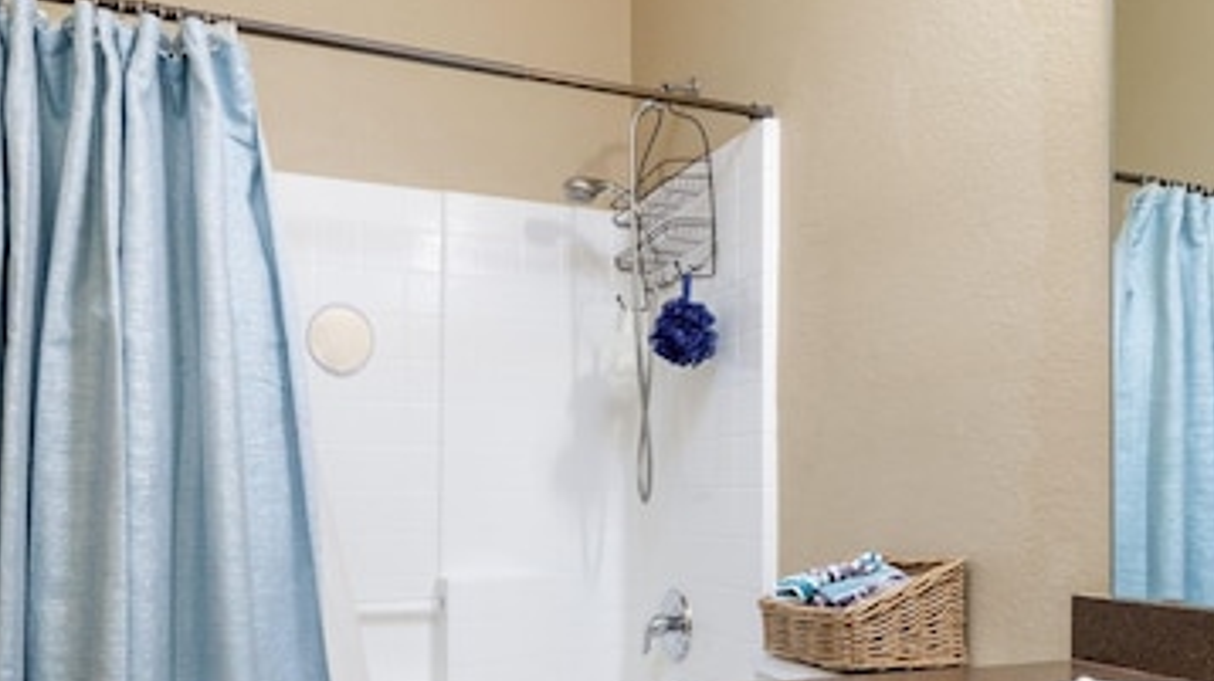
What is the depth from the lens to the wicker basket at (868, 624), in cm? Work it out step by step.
Edge pixels: (761, 626), (968, 611)
Real size across the line of sight: about 30.7 cm
Size in the image = sqrt((968 - 761)^2 + (626 - 611)^2) = 208 px
Focal length: about 990 px
Depth = focal length * real size / size in the image = 990 * 30.7 / 208 = 146.1 cm
